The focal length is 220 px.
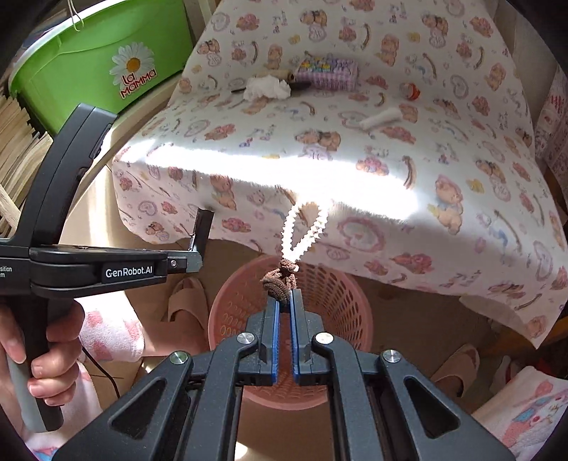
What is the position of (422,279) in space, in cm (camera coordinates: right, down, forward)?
(10.6, 3.1, 14.1)

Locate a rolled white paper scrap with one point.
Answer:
[382, 118]

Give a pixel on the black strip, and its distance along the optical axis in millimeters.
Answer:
(203, 227), 194 millimeters

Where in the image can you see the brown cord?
(280, 279)

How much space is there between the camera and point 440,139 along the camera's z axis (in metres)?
0.149

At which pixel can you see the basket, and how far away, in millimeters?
(340, 308), 388 millimeters

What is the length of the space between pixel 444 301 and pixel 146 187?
2.233 ft

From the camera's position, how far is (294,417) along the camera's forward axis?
1.249ft

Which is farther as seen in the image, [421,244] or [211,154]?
[211,154]

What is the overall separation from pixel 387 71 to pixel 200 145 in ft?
0.842

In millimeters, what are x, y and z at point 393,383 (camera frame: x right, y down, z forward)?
(35, 47, 52)

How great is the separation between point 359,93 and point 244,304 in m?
0.381

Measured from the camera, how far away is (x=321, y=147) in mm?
155

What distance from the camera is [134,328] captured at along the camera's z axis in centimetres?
28.4

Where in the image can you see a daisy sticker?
(133,62)

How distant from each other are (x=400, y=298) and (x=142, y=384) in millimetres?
543

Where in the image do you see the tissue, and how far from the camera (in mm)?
(266, 87), 208 mm

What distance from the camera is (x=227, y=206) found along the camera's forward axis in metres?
0.179

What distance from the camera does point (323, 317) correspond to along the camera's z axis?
48.9 centimetres

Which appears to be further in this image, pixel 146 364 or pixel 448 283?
pixel 146 364

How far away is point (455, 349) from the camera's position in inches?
14.47

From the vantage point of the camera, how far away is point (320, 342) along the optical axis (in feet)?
0.254
